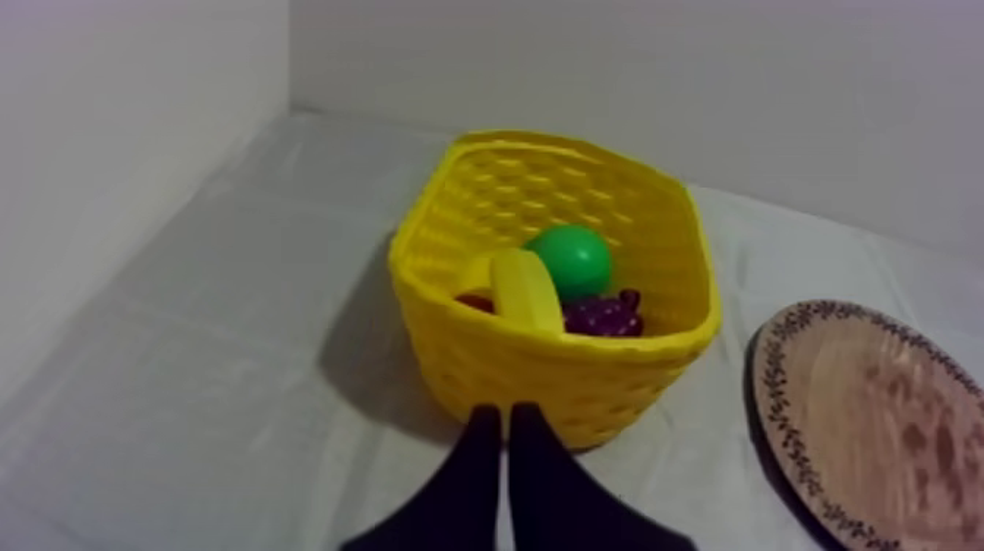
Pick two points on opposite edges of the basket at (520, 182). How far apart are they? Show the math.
Actual size: about 18.2 cm
Edge pixels: (391, 249), (717, 329)
Size in the image = sqrt((717 - 391)^2 + (329 - 249)^2) = 336 px
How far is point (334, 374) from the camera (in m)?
0.373
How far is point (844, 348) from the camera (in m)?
0.457
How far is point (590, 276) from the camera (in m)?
0.410
